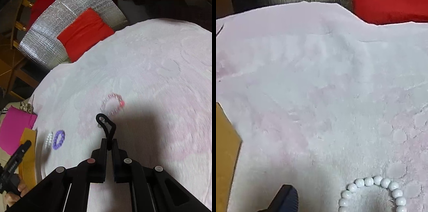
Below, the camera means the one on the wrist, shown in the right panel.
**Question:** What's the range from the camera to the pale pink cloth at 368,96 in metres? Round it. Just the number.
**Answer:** 0.31

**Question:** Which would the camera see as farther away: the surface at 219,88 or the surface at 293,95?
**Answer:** surface at 219,88

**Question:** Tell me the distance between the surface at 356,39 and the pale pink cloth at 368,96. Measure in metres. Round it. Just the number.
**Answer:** 0.20

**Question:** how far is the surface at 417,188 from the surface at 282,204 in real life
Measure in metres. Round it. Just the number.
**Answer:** 0.14

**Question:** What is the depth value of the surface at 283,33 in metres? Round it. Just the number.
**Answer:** 0.53

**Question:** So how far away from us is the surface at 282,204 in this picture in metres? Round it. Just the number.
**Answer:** 0.10

